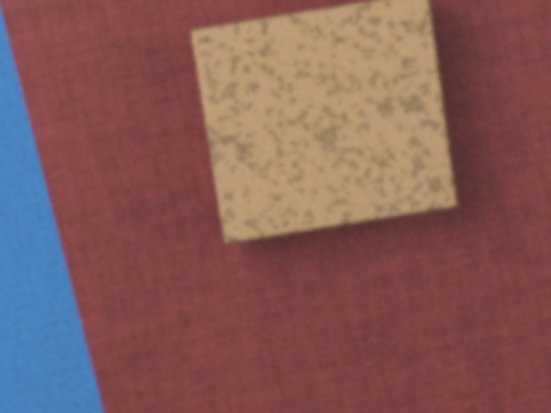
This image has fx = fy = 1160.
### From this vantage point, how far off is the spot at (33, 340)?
Seen from the camera, the spot at (33, 340) lies at a depth of 1.141 m.

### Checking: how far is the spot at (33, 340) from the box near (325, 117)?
distance from the spot at (33, 340) to the box near (325, 117) is roughly 0.758 m

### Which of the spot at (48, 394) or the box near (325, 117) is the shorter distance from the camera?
Checking the spot at (48, 394) against the box near (325, 117), the one with less depth is the box near (325, 117).

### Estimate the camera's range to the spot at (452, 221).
Relative to the camera, the spot at (452, 221) sits at a depth of 0.481 m.

